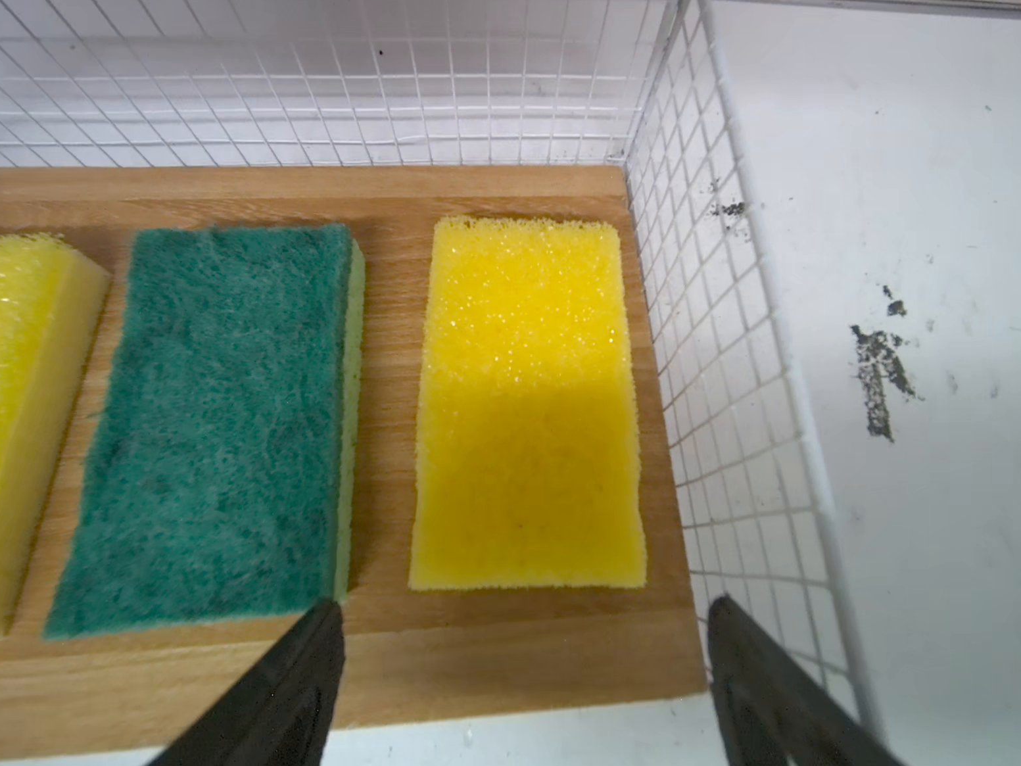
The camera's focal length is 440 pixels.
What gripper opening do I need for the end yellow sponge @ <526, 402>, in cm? 7 centimeters
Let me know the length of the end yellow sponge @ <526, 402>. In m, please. 0.12 meters
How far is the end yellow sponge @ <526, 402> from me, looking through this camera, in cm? 14 centimeters
